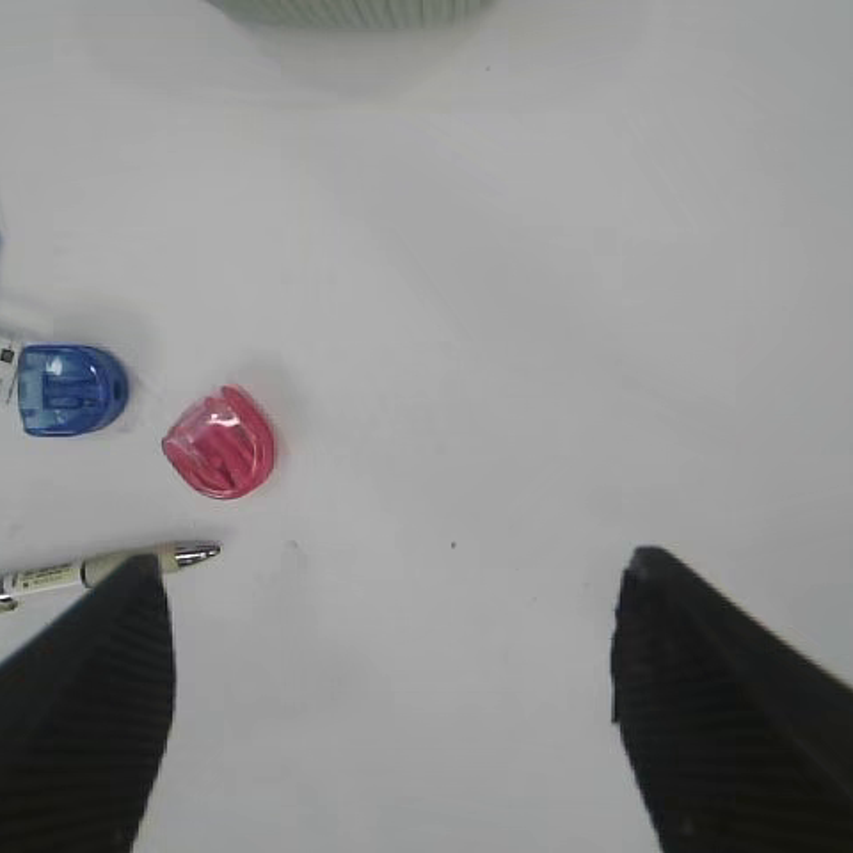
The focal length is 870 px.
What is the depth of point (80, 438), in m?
0.360
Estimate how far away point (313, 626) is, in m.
0.356
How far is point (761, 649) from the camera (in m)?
0.090
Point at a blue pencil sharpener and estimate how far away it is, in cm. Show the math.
Location: (71, 382)
Edge pixels: (18, 390), (127, 390)
Span in the image = 127 − 18 = 109 px
Actual span ≈ 4.1 cm
Depth = focal length × actual span ÷ span in the image = 870 × 4.1 ÷ 109 = 32.7 cm
